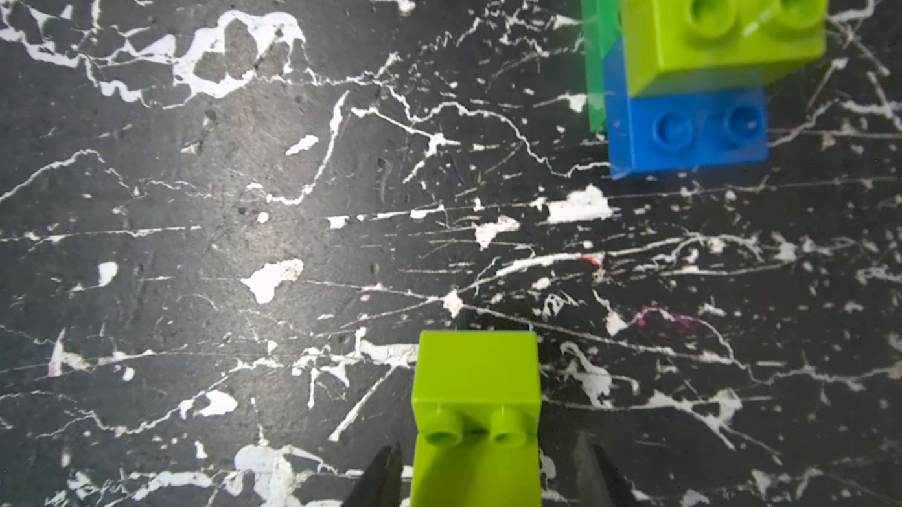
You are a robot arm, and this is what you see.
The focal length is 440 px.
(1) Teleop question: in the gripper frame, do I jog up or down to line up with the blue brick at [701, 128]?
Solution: up
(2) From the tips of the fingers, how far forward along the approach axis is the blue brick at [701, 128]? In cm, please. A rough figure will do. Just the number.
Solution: 4
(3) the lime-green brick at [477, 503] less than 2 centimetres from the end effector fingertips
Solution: Yes
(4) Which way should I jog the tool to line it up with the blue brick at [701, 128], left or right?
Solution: right
